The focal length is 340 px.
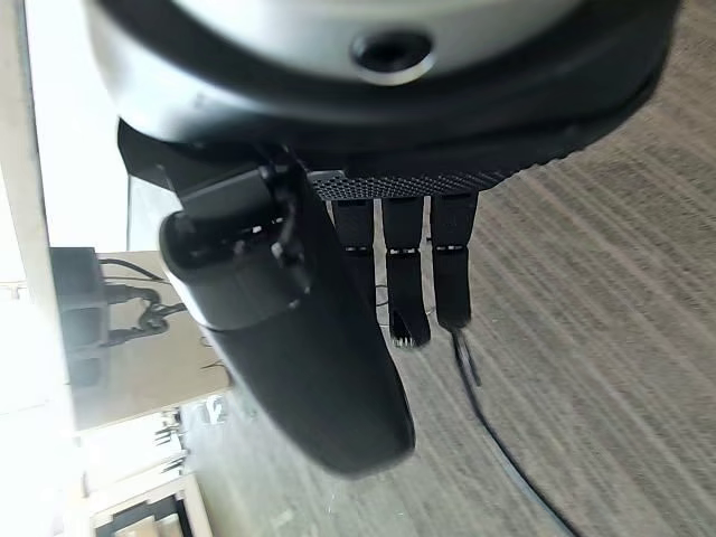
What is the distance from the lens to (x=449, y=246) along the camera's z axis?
15.5 cm

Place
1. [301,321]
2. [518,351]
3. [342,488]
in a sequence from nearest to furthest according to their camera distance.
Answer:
[301,321] → [518,351] → [342,488]

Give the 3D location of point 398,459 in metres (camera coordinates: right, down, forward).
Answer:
(0.011, 0.048, 0.091)

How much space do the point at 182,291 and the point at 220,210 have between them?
17 mm

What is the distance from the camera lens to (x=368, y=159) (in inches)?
2.51

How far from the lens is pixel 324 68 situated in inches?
1.80

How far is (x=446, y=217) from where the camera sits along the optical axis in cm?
14.1

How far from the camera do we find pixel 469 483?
2.419 ft

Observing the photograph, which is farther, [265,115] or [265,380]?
[265,380]

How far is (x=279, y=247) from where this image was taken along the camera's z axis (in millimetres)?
62

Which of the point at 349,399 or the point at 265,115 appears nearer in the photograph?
the point at 265,115

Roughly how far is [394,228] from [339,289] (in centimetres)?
8.3

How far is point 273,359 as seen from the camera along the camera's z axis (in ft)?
0.233

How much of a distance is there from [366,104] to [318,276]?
0.107ft

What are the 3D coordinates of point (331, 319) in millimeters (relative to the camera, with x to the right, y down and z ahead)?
(-6, 8, 72)

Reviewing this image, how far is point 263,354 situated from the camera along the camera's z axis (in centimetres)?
7.0

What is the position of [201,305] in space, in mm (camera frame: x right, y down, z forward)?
(-30, 5, 64)

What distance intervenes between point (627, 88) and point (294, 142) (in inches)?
2.10

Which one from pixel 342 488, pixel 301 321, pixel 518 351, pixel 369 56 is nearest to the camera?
pixel 369 56

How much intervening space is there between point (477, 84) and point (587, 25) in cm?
1.5

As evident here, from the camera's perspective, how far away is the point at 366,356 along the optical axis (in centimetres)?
7.9

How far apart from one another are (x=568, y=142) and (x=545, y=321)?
24.00 inches

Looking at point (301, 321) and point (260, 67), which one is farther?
point (301, 321)
